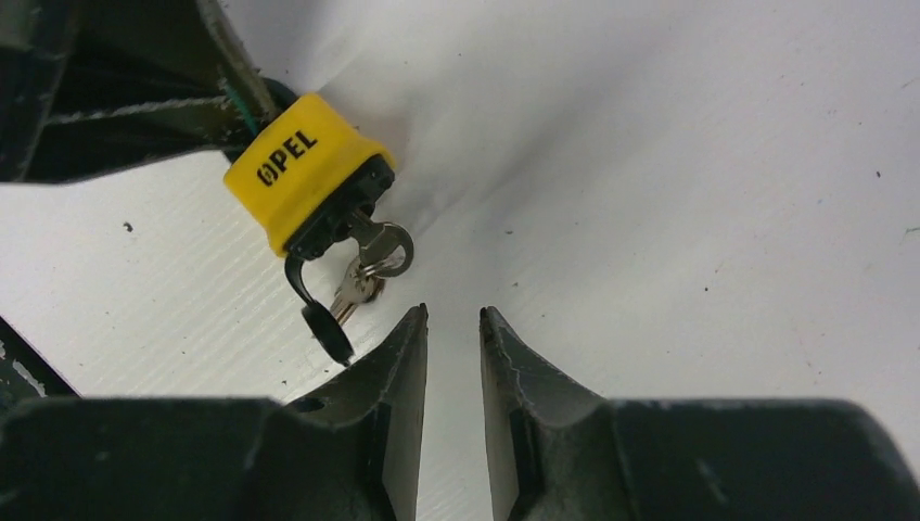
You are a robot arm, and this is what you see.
How far from the tips of my gripper is the silver key located at (359,290)? The gap between the jaw tips and the silver key located at (359,290) is about 4.9 centimetres.
